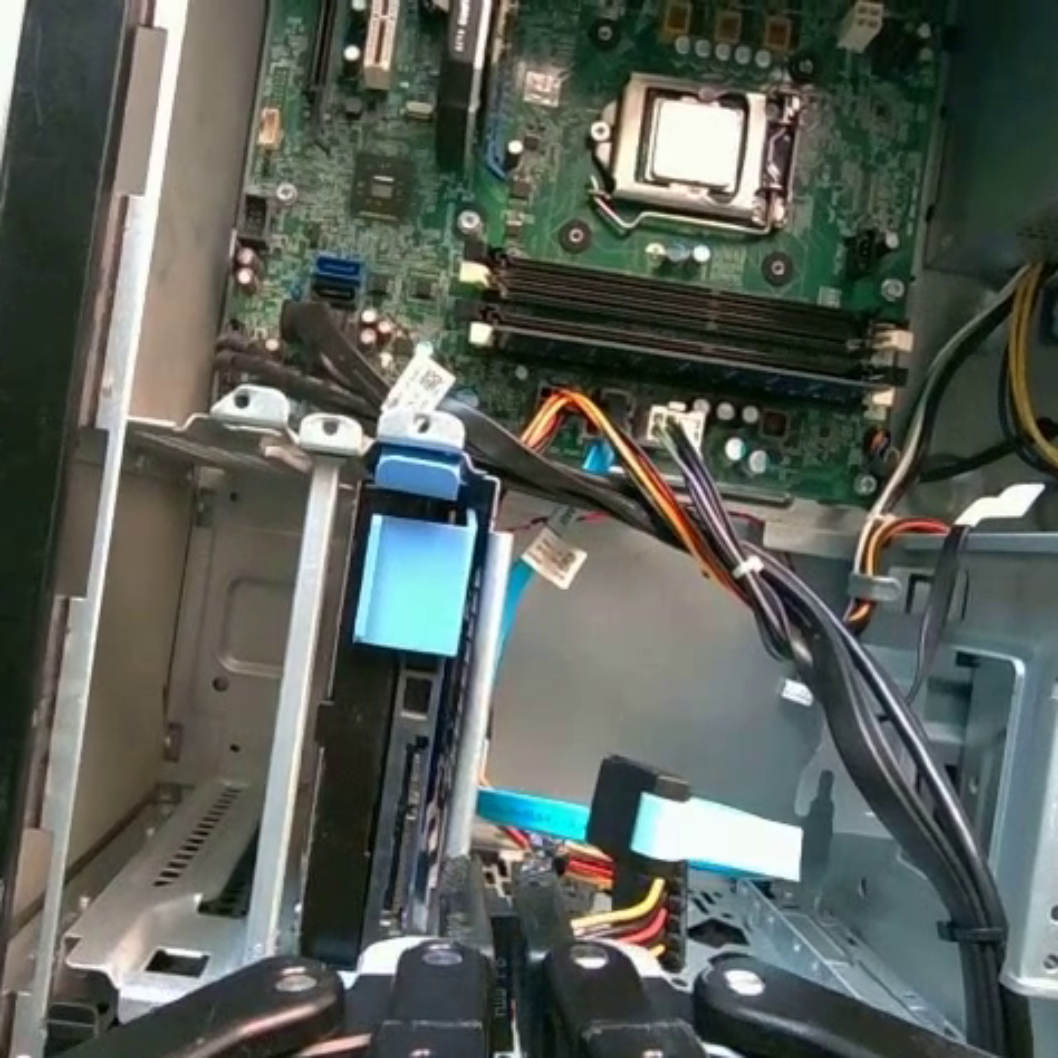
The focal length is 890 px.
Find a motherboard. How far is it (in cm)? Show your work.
Position in the image: (650, 206)
Endpoints: (248, 177), (914, 258)
Apparent size = √((914 - 248)² + (258 - 177)²) = 671 px
Actual size ≈ 24.4 cm
Depth = focal length · actual size / apparent size = 890 · 24.4 / 671 = 32.4 cm
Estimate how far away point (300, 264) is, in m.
0.313
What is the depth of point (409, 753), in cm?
18.2
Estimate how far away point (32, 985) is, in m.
0.166
